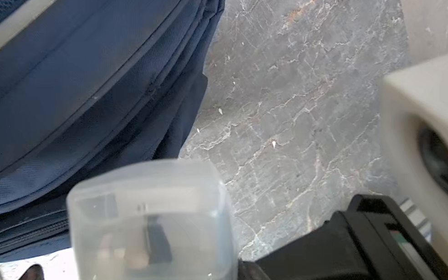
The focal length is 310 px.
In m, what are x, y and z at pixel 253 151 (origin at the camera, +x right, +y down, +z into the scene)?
(0.027, 0.010, 0.346)

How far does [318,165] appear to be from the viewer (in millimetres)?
411

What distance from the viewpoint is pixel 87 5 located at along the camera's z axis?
0.492ft

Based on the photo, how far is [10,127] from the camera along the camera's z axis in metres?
0.133

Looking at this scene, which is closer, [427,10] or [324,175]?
[324,175]

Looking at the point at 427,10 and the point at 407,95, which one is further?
the point at 427,10

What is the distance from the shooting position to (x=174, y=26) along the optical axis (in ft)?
0.675

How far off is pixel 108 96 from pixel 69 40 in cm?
4.0

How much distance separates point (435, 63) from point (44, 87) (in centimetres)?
15.2

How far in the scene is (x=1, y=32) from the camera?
0.122 m

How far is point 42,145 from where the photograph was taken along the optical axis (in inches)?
5.84

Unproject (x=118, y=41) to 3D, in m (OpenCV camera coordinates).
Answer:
(-0.062, -0.054, 0.167)

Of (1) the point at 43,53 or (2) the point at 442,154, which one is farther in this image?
(1) the point at 43,53

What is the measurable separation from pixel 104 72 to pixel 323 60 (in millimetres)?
316

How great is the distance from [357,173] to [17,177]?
415 mm

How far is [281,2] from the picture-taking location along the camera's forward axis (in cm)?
36.9

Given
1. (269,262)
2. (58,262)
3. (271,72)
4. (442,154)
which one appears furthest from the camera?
(271,72)

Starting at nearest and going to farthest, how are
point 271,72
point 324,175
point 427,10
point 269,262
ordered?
point 269,262, point 271,72, point 324,175, point 427,10

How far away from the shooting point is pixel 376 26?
19.14 inches

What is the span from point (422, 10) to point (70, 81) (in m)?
0.569

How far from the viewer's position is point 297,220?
38.8 cm

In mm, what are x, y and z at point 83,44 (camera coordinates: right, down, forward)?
(-78, -50, 153)
